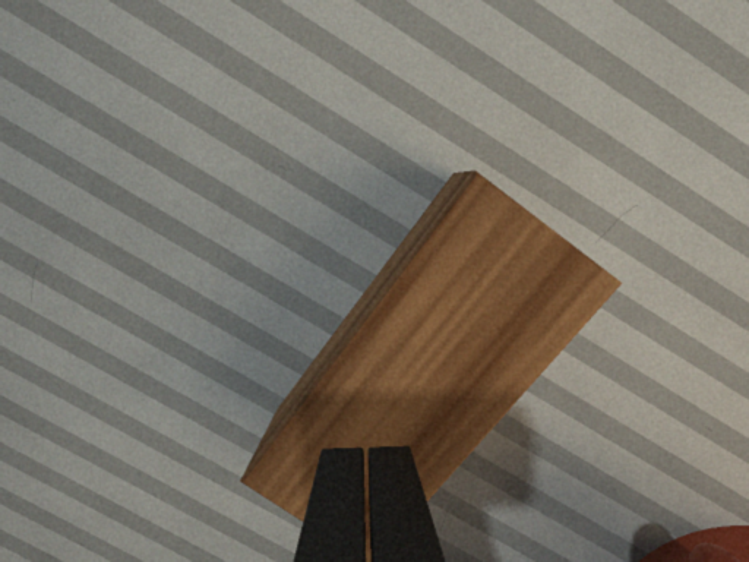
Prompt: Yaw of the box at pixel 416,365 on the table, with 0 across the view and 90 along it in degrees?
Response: 54°.

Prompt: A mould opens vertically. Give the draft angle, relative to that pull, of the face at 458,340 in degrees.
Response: 90°.

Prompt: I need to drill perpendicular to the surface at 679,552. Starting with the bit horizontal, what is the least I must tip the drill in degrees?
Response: 3°.

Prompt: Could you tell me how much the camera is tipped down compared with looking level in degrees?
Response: 77°.

